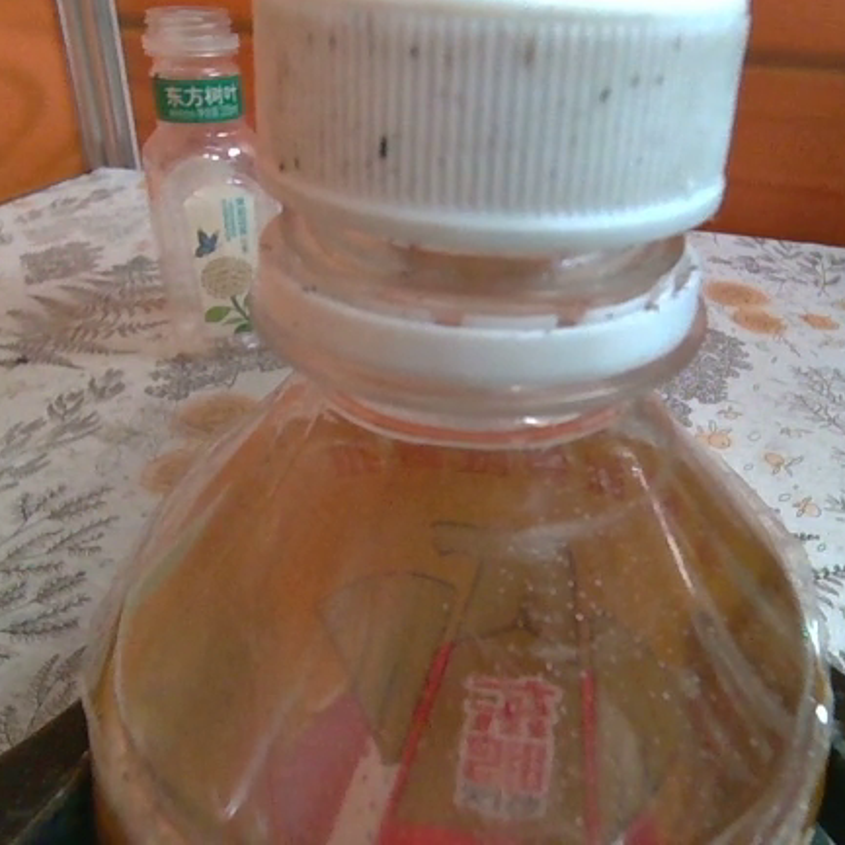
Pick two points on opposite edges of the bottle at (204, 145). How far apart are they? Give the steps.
Real size ≈ 14.9 cm
Opposite edges: (186, 8), (230, 335)
Size in the image = sqrt((230 - 186)^2 + (335 - 8)^2) = 330 px
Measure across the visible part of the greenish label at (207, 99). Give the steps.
Real size ≈ 3.7 cm
Opposite edges: (155, 101), (241, 98)
Size in the image = sqrt((241 - 155)^2 + (101 - 98)^2) = 86 px
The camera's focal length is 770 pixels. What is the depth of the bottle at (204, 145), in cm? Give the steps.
Depth = focal length * real size / size in the image = 770 * 14.9 / 330 = 34.8 cm
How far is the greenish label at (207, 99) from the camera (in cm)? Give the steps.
Depth = focal length * real size / size in the image = 770 * 3.7 / 86 = 33.1 cm
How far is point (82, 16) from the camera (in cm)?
67.8
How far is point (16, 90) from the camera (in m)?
0.648
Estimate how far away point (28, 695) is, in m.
0.213
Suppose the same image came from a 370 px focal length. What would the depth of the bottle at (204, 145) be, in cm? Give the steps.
Depth = focal length * real size / size in the image = 370 * 14.9 / 330 = 16.7 cm
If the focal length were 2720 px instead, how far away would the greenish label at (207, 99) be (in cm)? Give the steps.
Depth = focal length * real size / size in the image = 2720 * 3.7 / 86 = 117.0 cm
